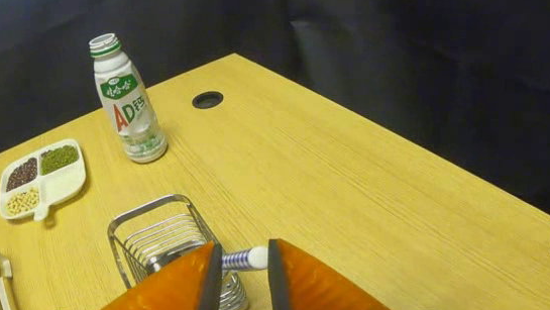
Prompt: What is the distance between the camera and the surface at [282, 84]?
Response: That's 55.7 cm.

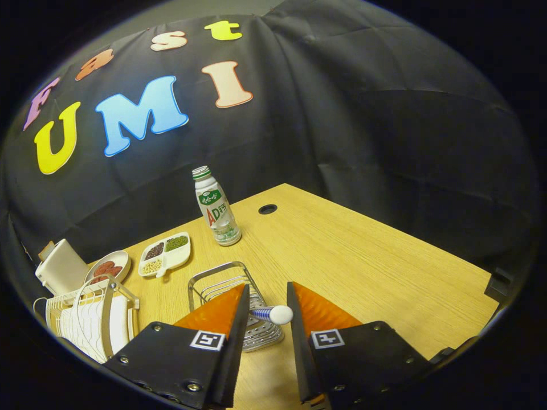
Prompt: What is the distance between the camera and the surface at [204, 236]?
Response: That's 46.4 cm.

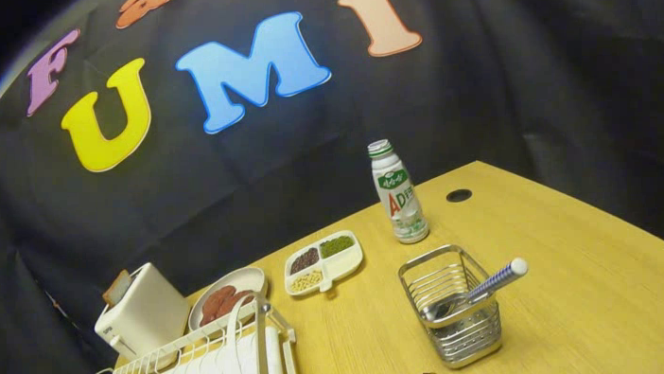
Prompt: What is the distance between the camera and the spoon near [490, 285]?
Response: That's 20.3 cm.

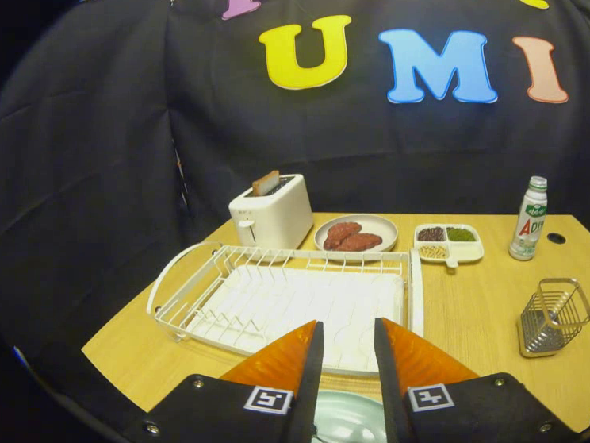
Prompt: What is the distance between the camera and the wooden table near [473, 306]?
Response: That's 32.5 cm.

